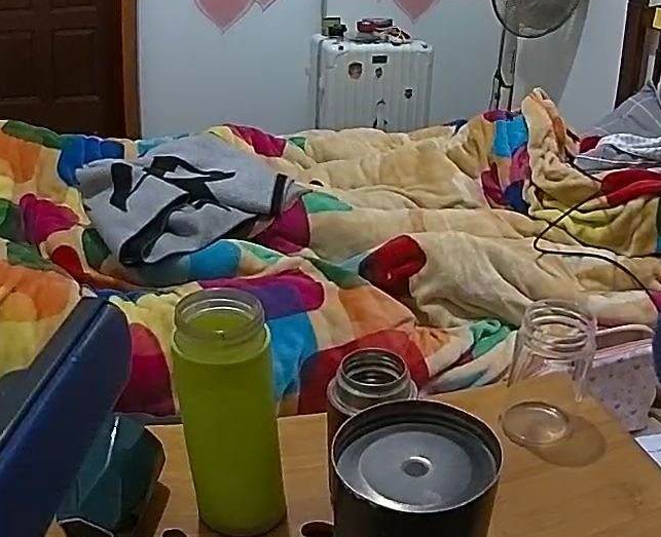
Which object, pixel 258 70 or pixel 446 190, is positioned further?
pixel 258 70

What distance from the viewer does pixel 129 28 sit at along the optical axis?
2060 millimetres

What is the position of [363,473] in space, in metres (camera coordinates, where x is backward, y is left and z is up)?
(-0.231, -0.011, -0.079)

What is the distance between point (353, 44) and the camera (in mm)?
1880

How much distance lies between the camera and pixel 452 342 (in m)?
0.809

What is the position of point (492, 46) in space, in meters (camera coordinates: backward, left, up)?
(-2.373, -0.655, 0.884)

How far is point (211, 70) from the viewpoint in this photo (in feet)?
7.345

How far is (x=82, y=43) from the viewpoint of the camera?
2.576 meters

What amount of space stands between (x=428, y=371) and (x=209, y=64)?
5.881 ft

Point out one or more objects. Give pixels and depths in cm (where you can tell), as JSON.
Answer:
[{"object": "clear round lid", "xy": [418, 458]}, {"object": "small brown flask", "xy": [371, 385], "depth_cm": 40.3}, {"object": "patchwork quilt", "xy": [395, 221]}, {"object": "green bottle", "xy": [227, 411], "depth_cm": 37.8}, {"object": "clear glass jar", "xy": [554, 344]}]

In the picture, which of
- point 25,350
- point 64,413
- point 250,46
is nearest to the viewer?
point 64,413

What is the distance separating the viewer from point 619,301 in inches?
34.29

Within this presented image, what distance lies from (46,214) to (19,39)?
1.940 m

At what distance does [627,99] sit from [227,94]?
4.671ft

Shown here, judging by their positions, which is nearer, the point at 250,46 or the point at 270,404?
the point at 270,404

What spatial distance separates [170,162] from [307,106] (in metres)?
1.388

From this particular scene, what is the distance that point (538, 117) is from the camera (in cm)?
114.7

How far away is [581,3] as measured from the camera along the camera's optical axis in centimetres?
192.3
